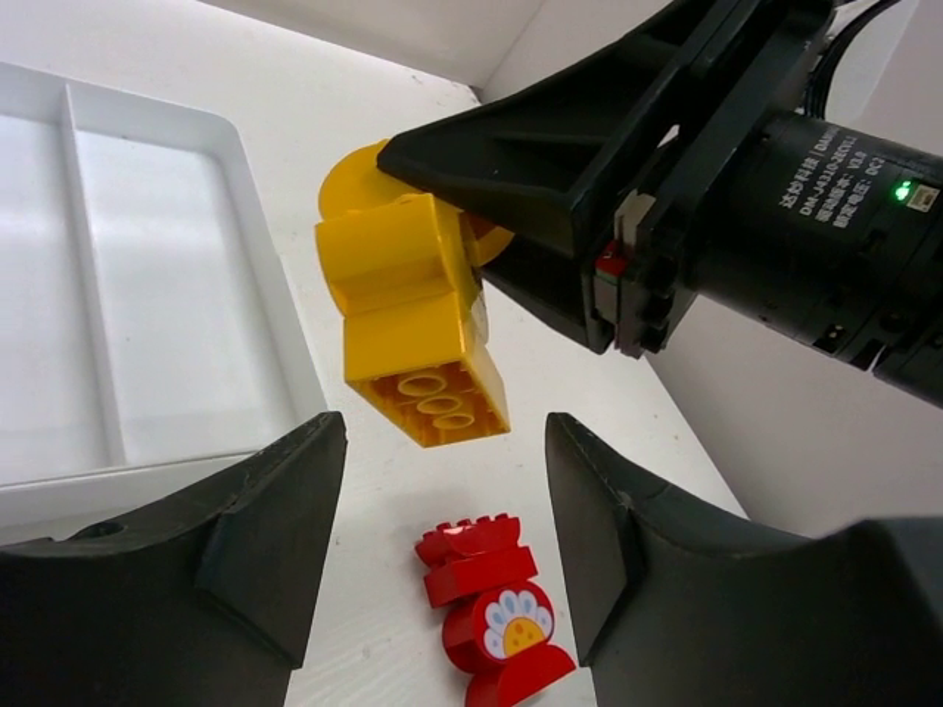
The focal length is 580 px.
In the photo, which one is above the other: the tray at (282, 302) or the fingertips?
The tray at (282, 302).

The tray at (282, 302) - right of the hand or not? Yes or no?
No.

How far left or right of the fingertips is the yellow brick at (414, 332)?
Left: 0.9 centimeters.

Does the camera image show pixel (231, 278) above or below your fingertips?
Above.

